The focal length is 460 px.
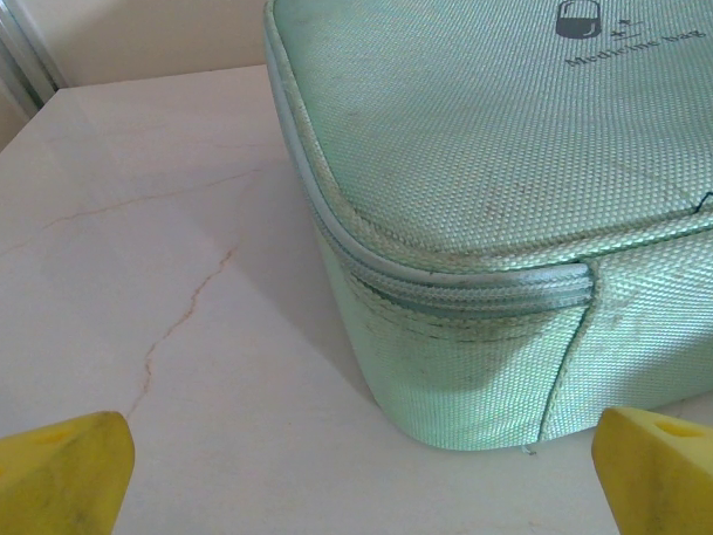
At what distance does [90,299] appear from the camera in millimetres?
233

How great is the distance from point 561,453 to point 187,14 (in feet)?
1.377

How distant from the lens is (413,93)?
0.495 feet

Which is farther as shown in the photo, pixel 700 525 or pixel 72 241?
pixel 72 241

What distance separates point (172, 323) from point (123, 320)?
2.6 centimetres

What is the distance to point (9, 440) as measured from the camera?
0.079 meters

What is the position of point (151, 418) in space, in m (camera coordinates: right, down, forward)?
(-0.082, 0.061, 0.184)

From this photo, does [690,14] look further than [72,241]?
No

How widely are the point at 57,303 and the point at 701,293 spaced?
266 millimetres

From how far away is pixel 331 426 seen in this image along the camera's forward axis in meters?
0.173

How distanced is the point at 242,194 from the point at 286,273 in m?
0.073

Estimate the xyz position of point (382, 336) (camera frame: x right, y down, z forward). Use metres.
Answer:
(0.007, 0.018, 0.122)

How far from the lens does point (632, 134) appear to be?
12.4cm

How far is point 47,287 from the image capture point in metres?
0.243

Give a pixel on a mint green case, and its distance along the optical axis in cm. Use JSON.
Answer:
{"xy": [505, 206], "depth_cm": 10.8}

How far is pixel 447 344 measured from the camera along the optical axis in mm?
110

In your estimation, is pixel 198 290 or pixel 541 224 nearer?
pixel 541 224

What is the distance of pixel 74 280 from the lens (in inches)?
9.58
